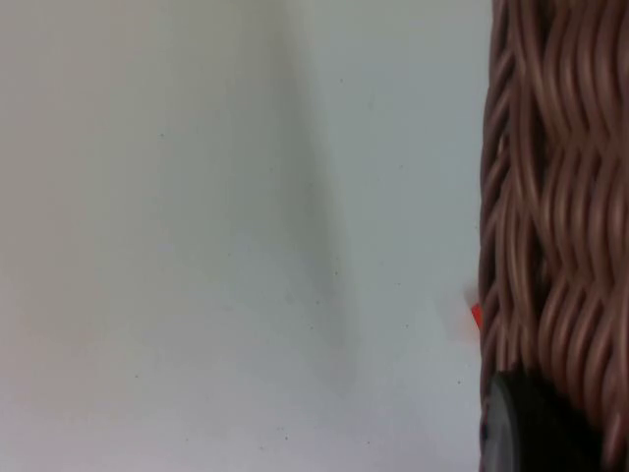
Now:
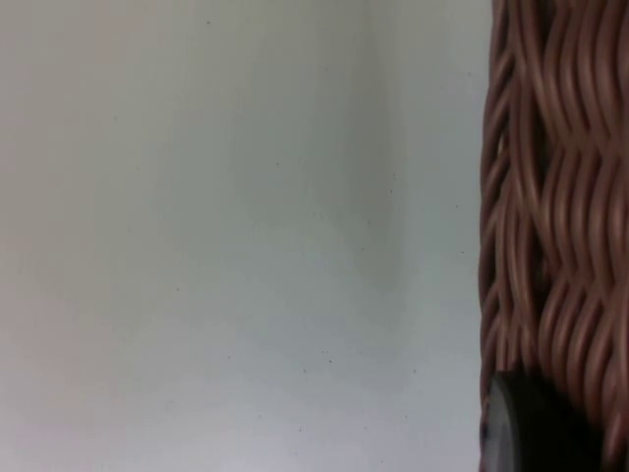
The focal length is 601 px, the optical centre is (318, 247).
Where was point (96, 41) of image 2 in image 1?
[61, 155]
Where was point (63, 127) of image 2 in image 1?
[29, 231]
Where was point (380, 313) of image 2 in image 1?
[332, 387]
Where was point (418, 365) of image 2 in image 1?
[371, 436]
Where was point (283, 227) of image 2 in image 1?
[236, 311]
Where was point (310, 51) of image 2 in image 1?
[256, 153]
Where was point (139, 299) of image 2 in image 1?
[99, 386]
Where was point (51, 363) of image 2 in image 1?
[16, 452]
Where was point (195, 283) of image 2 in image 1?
[153, 368]
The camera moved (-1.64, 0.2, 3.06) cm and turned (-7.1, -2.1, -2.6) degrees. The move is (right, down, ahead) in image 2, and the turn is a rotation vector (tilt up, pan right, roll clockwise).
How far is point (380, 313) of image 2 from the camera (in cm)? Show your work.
Same point in image 1: (332, 387)
Lens distortion: small
Without the rotation = (332, 387) rotated by (7.1, 2.1, 2.6) degrees = (349, 311)
Shift in x = 349 - 380 = -31 px
Pixels from centre = 349 - 318 = 31 px
Depth = (focal length * move right - pixels from centre * move ahead) / shift = (601 * (-1.64) - 31 * 3.06) / (-31) = (-985.64 - 94.86) / (-31) = -1080.5 / (-31) = 34.9 cm
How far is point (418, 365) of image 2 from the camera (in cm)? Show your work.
Same point in image 1: (371, 436)
Lens distortion: small
Without the rotation = (371, 436) rotated by (7.1, 2.1, 2.6) degrees = (385, 360)
Shift in x = 385 - 418 = -33 px
Pixels from centre = 385 - 318 = 67 px
Depth = (focal length * move right - pixels from centre * move ahead) / shift = (601 * (-1.64) - 67 * 3.06) / (-33) = (-985.64 - 205.02) / (-33) = -1190.66 / (-33) = 36.1 cm
